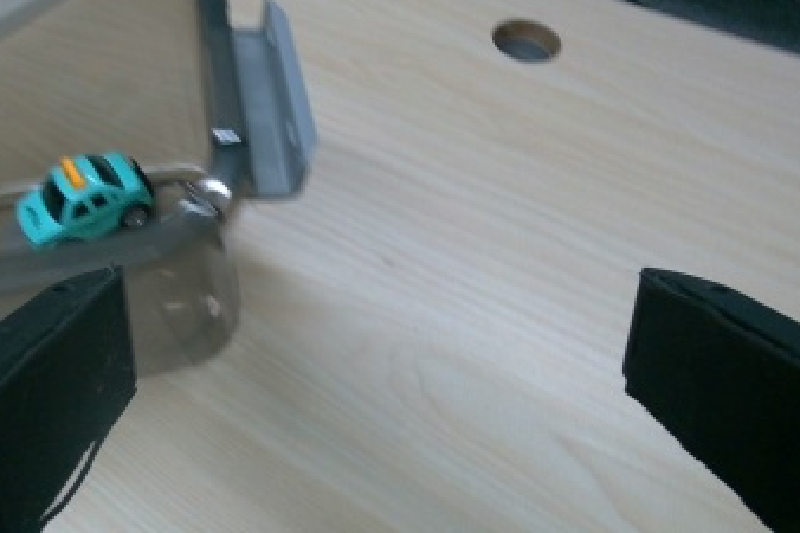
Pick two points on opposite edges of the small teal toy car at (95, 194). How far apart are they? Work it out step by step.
Physical size ≈ 6.7 cm
Edge pixels: (16, 206), (149, 187)
Size in the image = √((149 - 16)² + (206 - 187)²) = 134 px
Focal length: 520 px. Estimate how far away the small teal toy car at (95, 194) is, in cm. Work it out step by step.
Distance = focal length × physical size / size in the image = 520 × 6.7 / 134 = 26.0 cm
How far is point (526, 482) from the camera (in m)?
0.221
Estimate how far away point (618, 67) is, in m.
0.359
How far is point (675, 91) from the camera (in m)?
0.347
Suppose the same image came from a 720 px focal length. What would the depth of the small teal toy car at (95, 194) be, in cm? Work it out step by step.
Distance = focal length × physical size / size in the image = 720 × 6.7 / 134 = 36.0 cm
